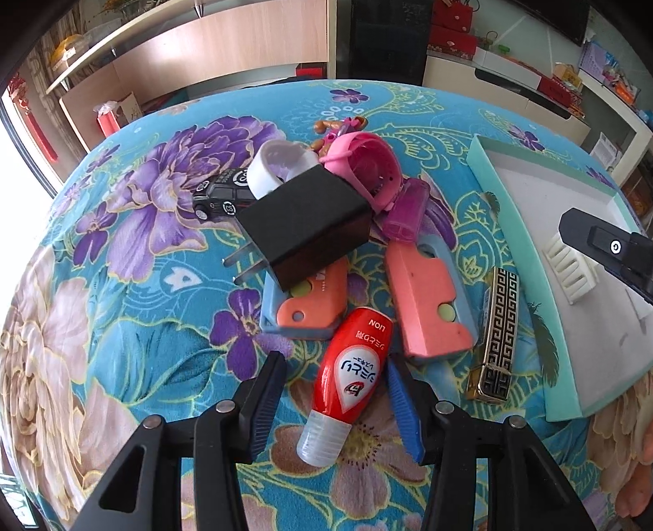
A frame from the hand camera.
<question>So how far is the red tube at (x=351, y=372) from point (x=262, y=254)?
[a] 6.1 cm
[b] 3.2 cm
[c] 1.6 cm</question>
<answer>a</answer>
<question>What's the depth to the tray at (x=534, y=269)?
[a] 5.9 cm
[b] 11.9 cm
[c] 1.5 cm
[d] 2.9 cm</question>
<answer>b</answer>
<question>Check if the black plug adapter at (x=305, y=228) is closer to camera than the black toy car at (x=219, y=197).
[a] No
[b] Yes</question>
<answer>b</answer>
